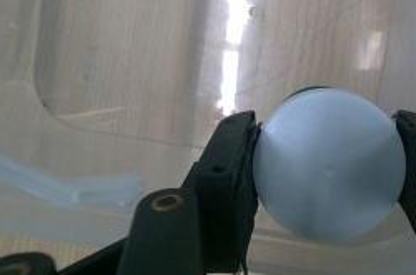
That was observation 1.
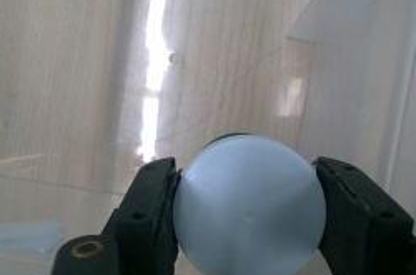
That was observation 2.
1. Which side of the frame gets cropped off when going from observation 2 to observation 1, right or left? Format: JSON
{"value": "right"}
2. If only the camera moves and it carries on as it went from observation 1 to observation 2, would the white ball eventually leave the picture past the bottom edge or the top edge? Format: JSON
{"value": "the bottom edge"}
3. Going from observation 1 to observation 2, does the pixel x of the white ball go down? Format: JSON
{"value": "yes"}
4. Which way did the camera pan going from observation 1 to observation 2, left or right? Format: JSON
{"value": "right"}
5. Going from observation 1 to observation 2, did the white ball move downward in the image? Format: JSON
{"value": "yes"}
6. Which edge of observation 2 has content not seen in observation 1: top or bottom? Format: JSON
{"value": "top"}
